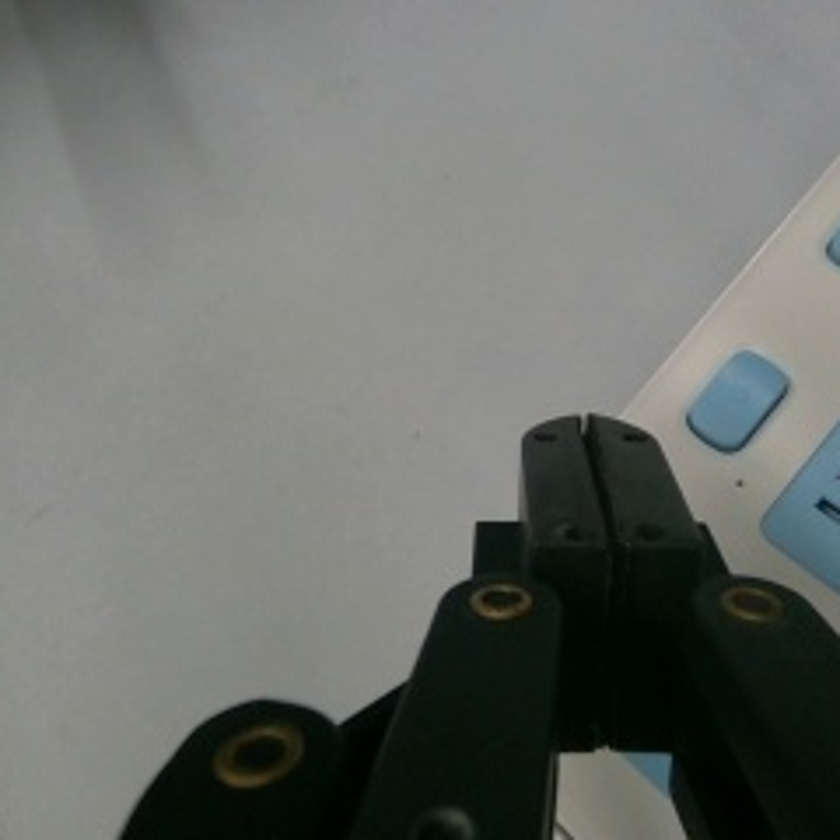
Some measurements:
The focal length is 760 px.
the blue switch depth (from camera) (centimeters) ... 13.5
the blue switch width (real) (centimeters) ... 1.2
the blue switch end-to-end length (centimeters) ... 1.8
